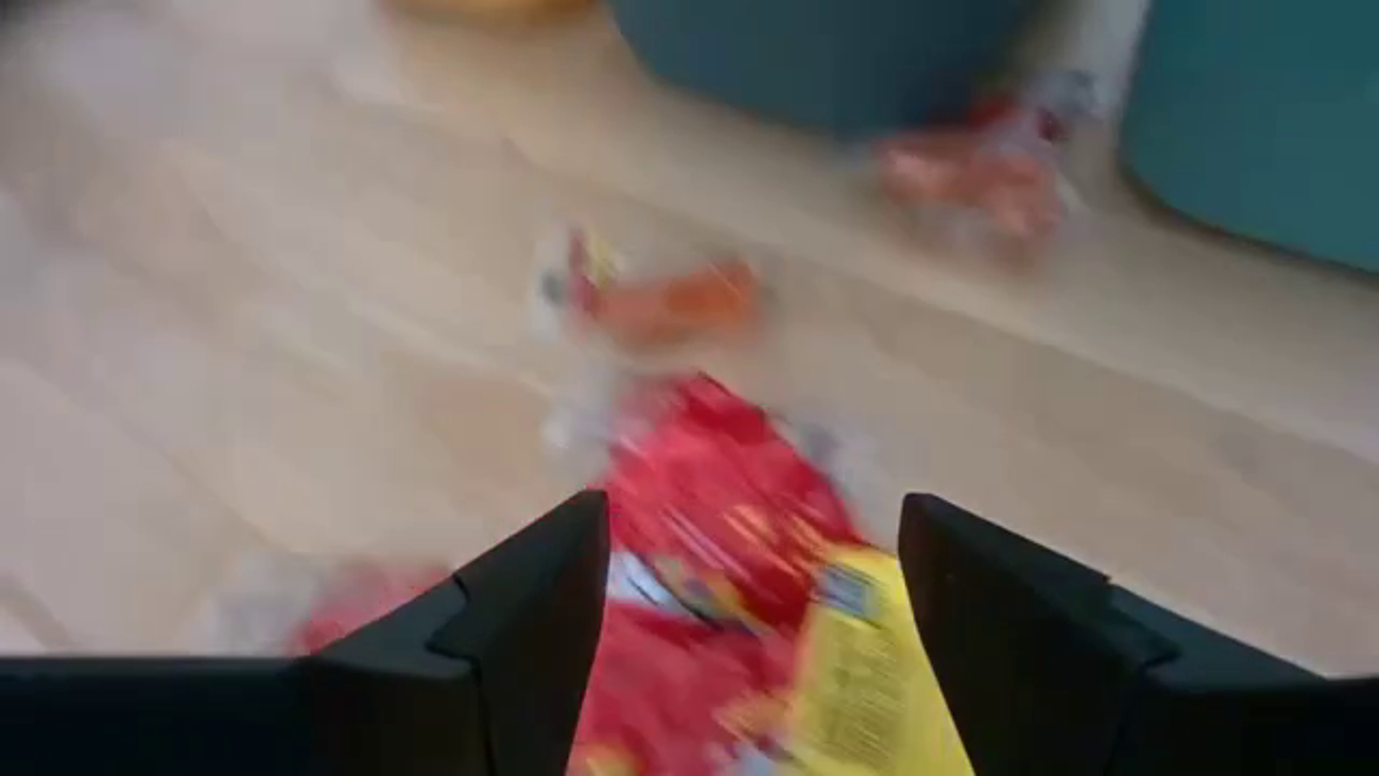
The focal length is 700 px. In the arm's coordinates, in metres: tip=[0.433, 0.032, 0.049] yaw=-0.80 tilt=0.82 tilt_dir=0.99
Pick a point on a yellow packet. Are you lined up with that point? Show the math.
Yellow packet: pixel (860, 680)
Where the gripper would land if lowered vertically: (784, 559)
Gap right in the picture ~ 0.014 m
Gap up in the picture ~ -0.023 m
Picture right, in the arm's axes = (cos(yaw), sin(yaw)) = (cos(-0.80), sin(-0.80)) = (0.697, -0.717)
Picture up, in the arm's axes = (-sin(yaw), cos(yaw)) = (0.717, 0.697)
Move = gap right * picture right + gap up * picture up = 0.014 * (0.697, -0.717) + (-0.023) * (0.717, 0.697) = (-0.007, -0.026) m
Goal = tip + move = (0.433, 0.032) + (-0.007, -0.026) = (0.426, 0.006) m
Distance to move = sqrt((-0.007)**2 + (-0.026)**2) = 0.027 m
Lined up (within 0.02 m)? 0.027 >= 0.02, so no
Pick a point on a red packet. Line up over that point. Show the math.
Red packet: pixel (712, 537)
Where the gripper would land if lowered vertically: (784, 559)
Gap right in the picture ~ -0.014 m
Gap up in the picture ~ 0.005 m
Picture right, in the arm's axes = (cos(yaw), sin(yaw)) = (cos(-0.80), sin(-0.80)) = (0.697, -0.717)
Picture up, in the arm's axes = (-sin(yaw), cos(yaw)) = (0.717, 0.697)
Move = gap right * picture right + gap up * picture up = -0.014 * (0.697, -0.717) + 0.005 * (0.717, 0.697) = (-0.006, 0.014) m
Goal = tip + move = (0.433, 0.032) + (-0.006, 0.014) = (0.427, 0.046) m
Distance to move = sqrt((-0.006)**2 + 0.014**2) = 0.015 m
Lined up before moving (within 0.02 m)? 0.015 < 0.02, so yes
